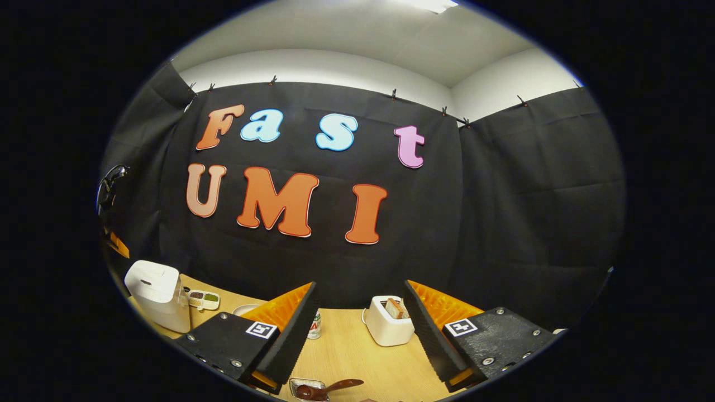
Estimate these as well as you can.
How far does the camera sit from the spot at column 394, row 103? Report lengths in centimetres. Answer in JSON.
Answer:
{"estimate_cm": 95.3}
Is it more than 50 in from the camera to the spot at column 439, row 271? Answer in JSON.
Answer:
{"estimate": false}
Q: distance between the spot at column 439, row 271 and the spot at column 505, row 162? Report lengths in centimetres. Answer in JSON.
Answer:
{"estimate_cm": 76.1}
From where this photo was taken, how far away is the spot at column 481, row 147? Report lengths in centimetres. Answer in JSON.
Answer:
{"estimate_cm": 85.9}
